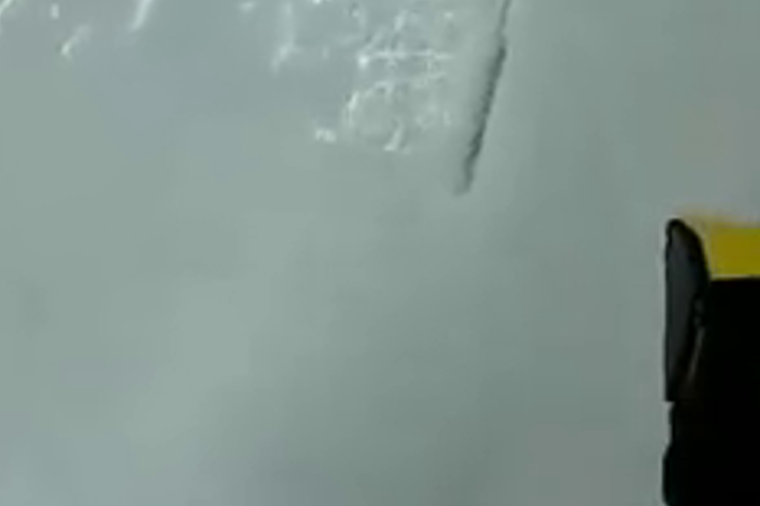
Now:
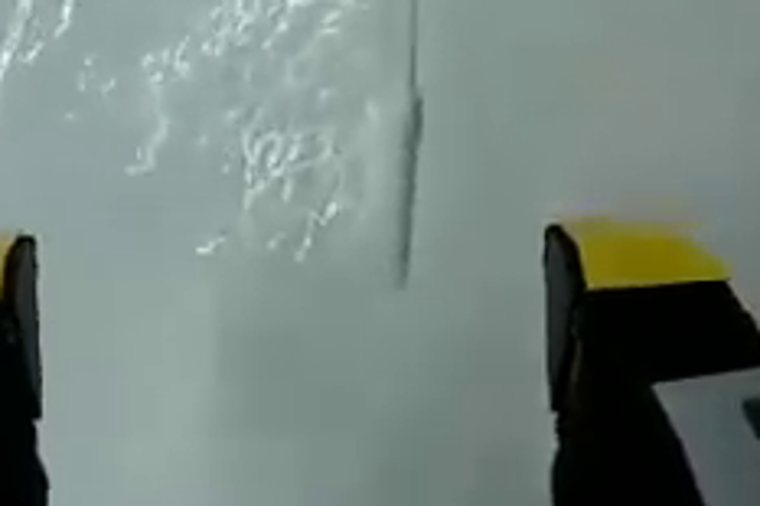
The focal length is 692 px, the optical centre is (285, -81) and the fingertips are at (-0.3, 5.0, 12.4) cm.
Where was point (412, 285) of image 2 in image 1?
[477, 185]
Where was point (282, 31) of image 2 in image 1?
out of view
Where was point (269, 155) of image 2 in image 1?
[377, 69]
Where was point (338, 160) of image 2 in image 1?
[434, 80]
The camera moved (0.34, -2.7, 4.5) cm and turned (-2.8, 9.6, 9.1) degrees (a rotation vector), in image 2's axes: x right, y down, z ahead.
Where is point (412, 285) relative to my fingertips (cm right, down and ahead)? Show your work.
Same point in image 1: (477, 185)
Lens distortion: too large to triangulate
Depth by eye ~ 14.5 cm
Right of the camera ~ 3.0 cm
Down from the camera ~ 8.6 cm
From the fingertips = (right, down, depth) - fingertips = (3.0, 8.6, 14.5) - (-0.3, 5.0, 12.4) = (3.3, 3.6, 2.1) cm
If I closed now, would that point be between the fingertips? no
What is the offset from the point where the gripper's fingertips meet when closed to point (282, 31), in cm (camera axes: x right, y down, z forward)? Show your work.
Same point in image 1: out of view, so can't triangulate
Depth by eye ~ 20.1 cm
Right of the camera = (x - centre x) * depth / focal length = (282 - 285) * 20.1 / 692 = -0.1 cm
Down from the camera = (y - centre y) * depth / focal length = (31 - (-81)) * 20.1 / 692 = 3.3 cm
From the fingertips = (right, down, depth) - fingertips = (-0.1, 3.3, 20.1) - (-0.3, 5.0, 12.4) = (0.2, -1.7, 7.7) cm
If I closed now, would that point be between the fingertips? no
